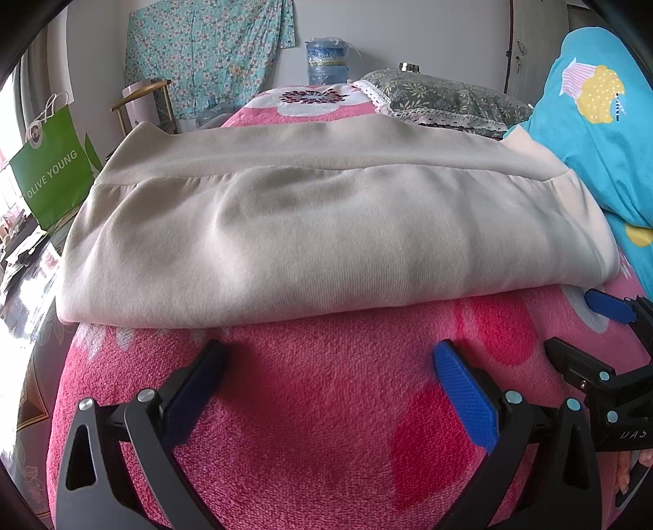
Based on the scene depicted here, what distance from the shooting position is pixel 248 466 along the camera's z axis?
0.220 ft

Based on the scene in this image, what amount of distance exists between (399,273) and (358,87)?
0.443 m

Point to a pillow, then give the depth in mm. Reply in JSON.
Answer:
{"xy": [449, 98], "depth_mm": 310}

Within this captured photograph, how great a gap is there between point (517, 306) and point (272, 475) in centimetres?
13.5

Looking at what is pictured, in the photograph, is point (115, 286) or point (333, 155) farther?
point (333, 155)

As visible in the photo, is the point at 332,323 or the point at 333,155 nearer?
the point at 332,323

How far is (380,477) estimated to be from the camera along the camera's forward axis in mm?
66

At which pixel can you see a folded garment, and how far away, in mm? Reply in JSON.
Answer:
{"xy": [326, 228], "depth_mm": 94}

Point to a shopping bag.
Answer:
(50, 171)

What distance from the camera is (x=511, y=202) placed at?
108 mm

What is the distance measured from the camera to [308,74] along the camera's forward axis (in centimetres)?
120.7

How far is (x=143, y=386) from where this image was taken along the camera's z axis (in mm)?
78

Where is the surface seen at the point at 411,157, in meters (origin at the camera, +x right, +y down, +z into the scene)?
(0.050, -0.071, 0.137)

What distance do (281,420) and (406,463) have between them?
0.159 feet

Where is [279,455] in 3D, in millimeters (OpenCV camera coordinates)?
(-17, 63, 71)

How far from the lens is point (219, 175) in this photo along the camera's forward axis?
5.23 inches

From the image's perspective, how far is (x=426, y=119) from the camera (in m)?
0.258

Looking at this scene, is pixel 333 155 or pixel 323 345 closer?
pixel 323 345

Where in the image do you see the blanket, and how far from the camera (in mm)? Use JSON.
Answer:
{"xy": [326, 428], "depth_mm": 78}

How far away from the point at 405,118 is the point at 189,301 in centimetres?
30.8

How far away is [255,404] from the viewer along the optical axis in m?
0.083
